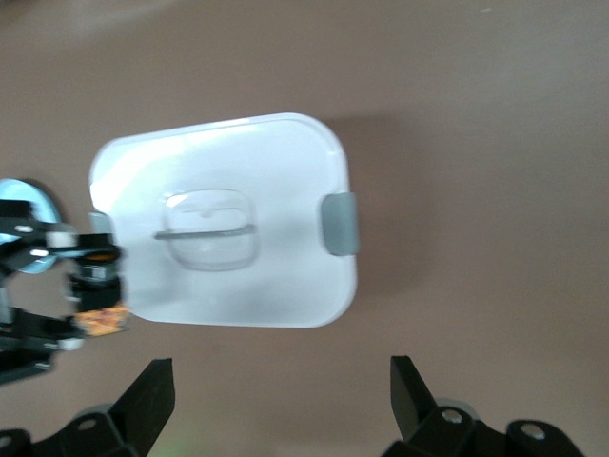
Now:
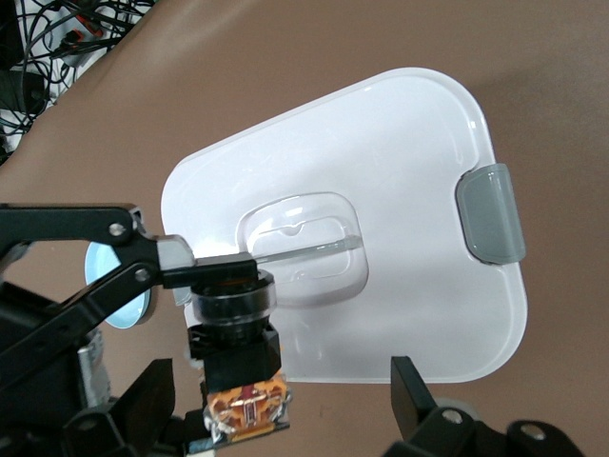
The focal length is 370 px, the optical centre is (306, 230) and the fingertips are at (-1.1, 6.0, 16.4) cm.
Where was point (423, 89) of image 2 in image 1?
[304, 132]
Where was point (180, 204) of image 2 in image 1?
[111, 178]
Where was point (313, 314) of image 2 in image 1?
[214, 276]
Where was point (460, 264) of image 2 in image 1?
[315, 253]
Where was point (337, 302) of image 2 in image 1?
[233, 269]
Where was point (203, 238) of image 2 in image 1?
[131, 210]
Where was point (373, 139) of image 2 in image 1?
[269, 159]
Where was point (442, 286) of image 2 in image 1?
[303, 265]
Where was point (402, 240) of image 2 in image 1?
[283, 233]
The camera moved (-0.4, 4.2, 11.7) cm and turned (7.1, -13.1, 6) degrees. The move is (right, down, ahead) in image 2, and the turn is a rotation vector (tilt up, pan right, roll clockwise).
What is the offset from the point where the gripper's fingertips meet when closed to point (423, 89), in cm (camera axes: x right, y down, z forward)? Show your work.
Match in image 1: (304, 132)
Lens distortion: small
Corrected for the turn = (304, 132) rotated by (-7.1, 13.1, -6) degrees = (381, 175)
Parallax in y = 175 − 89 = 86 px
Pixels from centre = 175 − 230 = -55 px
Depth = (focal length × move down − pixels from centre × move ahead) ÷ parallax = (370 × 4.2 − (-55) × 11.7) ÷ 86 = (1554 − (-643.5)) ÷ 86 = 2197.5 ÷ 86 = 25.6 cm
Right of the camera = (x − centre x) × depth ÷ focal length = (423 − 306) × 25.6 ÷ 370 = 8.1 cm
Down from the camera = (y − centre y) × depth ÷ focal length = (89 − 230) × 25.6 ÷ 370 = -9.8 cm
Offset = (right, down, depth) − fingertips = (8.1, -9.8, 25.6) − (-1.1, 6.0, 16.4) = (9.2, -15.8, 9.2) cm
Would closing now pinch that exact spot? no
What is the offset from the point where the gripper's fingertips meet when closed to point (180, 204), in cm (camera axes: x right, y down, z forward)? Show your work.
Match in image 1: (111, 178)
Lens distortion: small
Corrected for the turn = (111, 178) rotated by (-7.1, 13.1, -6) degrees = (208, 241)
Parallax in y = 241 − 204 = 37 px
Pixels from centre = 241 − 230 = 11 px
Depth = (focal length × move down − pixels from centre × move ahead) ÷ parallax = (370 × 4.2 − 11 × 11.7) ÷ 37 = (1554 − 128.7) ÷ 37 = 1425.3 ÷ 37 = 38.5 cm
Right of the camera = (x − centre x) × depth ÷ focal length = (180 − 306) × 38.5 ÷ 370 = -13.1 cm
Down from the camera = (y − centre y) × depth ÷ focal length = (204 − 230) × 38.5 ÷ 370 = -2.7 cm
Offset = (right, down, depth) − fingertips = (-13.1, -2.7, 38.5) − (-1.1, 6.0, 16.4) = (-12.0, -8.7, 22.1) cm
Would closing now pinch that exact spot? no
